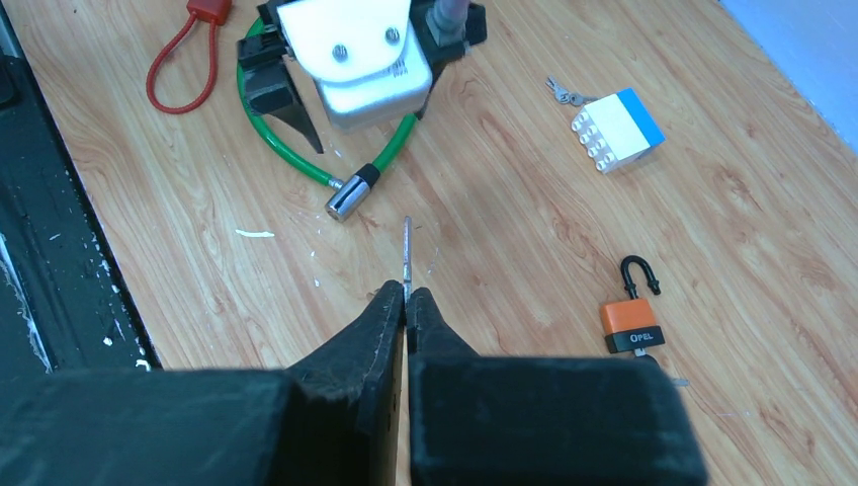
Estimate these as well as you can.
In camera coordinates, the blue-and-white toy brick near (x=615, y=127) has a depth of 41.5 centimetres.
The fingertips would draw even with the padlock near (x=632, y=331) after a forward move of 9.5 centimetres.
